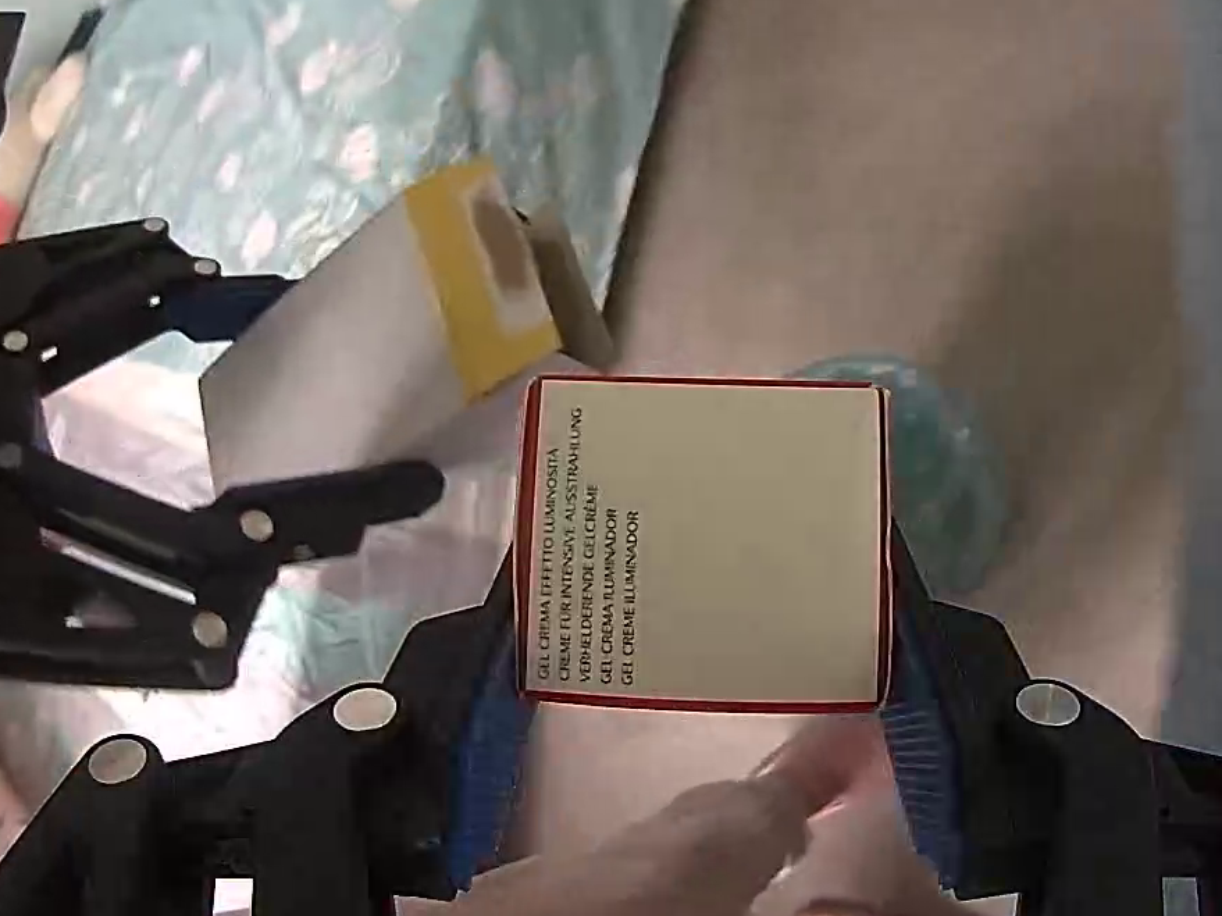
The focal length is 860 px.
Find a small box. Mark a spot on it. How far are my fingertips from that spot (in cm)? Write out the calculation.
Where the fingertips would meet: pixel (712, 575), depth ≈ 12.9 cm
Small box: pixel (697, 526), depth ≈ 9.7 cm
Forward = object depth − fingertip depth = 9.7 − 12.9 = -3.2 cm
Right of the fingertips ≈ -0.2 cm
Down from the fingertips ≈ -1.5 cm
Straight-line distance = √(forward² + right² + down²) = √((-3.2)² + (-0.2)² + (-1.5)²) = 3.5 cm
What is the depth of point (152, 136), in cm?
110.4
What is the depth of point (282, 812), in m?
0.060
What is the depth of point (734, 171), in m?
1.152
